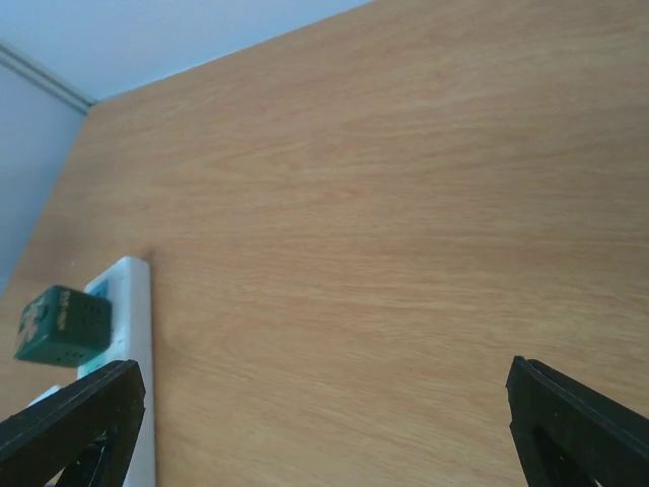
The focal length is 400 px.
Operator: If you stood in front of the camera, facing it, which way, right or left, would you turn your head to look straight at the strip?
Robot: right
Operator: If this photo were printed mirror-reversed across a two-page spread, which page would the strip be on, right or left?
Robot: right
